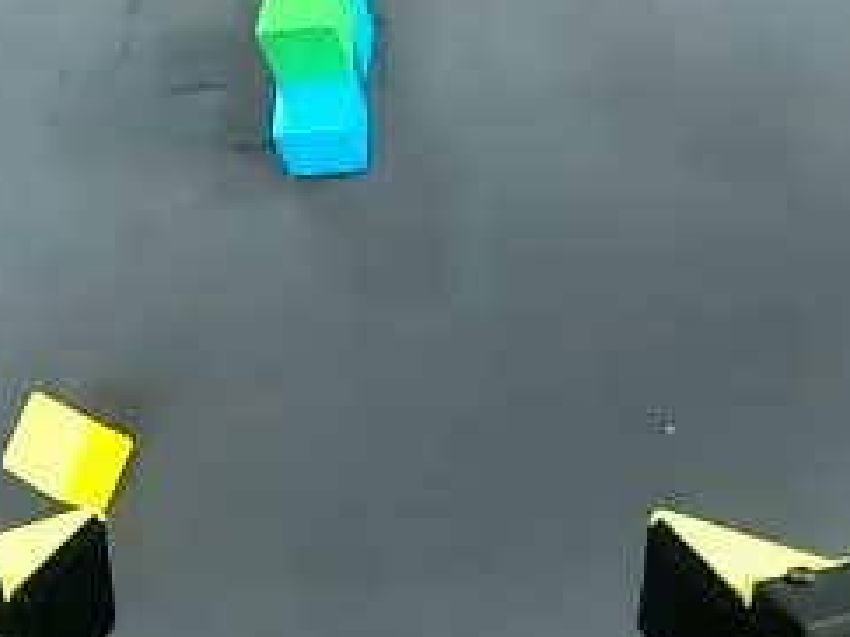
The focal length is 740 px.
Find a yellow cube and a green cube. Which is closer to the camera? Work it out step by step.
Yellow cube: at (71, 456), depth ≈ 22.8 cm
Green cube: at (306, 26), depth ≈ 25.3 cm
Compare the depths: 22.8 < 25.3
Closer: yellow cube
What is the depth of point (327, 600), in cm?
22.3
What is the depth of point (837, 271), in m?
0.239
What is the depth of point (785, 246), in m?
0.247
